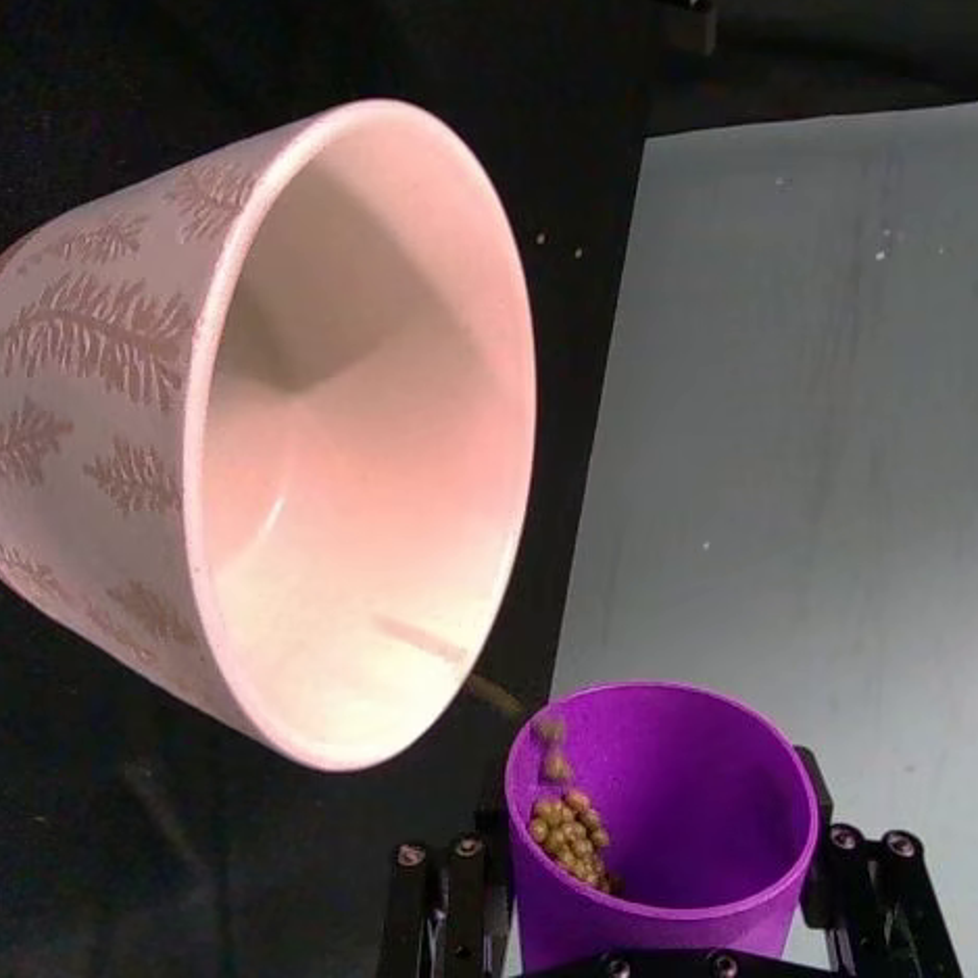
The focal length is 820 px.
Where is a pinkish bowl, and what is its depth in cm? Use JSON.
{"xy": [71, 376], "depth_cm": 12.8}
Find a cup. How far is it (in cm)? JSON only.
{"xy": [659, 801], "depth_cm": 16.4}
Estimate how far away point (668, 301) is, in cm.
88.8
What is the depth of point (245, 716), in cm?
13.2
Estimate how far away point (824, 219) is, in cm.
86.4
